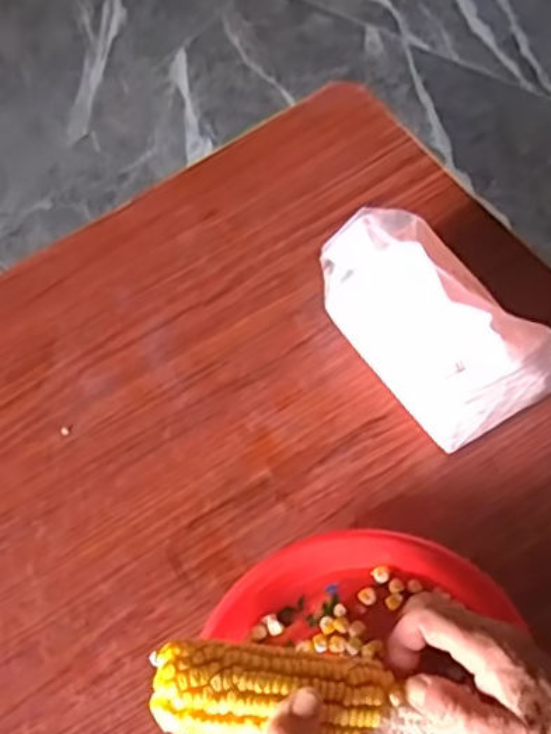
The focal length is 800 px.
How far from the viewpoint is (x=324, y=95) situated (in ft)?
2.449

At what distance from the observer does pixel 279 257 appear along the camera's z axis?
2.174 ft

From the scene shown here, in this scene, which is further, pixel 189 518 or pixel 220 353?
pixel 220 353

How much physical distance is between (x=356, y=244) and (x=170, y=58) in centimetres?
121.0

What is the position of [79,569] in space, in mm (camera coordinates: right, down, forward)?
(-134, 140, 538)

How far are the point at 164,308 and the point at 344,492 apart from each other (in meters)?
0.214

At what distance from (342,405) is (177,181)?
260 mm

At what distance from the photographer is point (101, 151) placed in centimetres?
150.2

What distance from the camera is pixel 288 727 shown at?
36.5 cm

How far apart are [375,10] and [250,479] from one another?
1367 mm

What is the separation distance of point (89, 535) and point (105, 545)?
15 millimetres

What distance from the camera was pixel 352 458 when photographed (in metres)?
0.556

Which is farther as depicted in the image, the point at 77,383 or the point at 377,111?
the point at 377,111

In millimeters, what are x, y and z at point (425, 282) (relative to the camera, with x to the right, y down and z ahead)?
(99, -53, 535)

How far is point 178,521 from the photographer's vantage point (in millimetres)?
548

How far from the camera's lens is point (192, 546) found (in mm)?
532

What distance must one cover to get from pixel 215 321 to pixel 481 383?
22.8 centimetres

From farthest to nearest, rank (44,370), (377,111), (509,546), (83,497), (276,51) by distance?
1. (276,51)
2. (377,111)
3. (44,370)
4. (83,497)
5. (509,546)

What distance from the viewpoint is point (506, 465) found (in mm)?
528

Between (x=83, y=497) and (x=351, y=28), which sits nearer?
(x=83, y=497)

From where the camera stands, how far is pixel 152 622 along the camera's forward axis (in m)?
0.509

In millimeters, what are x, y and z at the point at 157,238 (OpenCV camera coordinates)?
(-95, -100, 679)

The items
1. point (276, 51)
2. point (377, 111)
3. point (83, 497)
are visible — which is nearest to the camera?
point (83, 497)
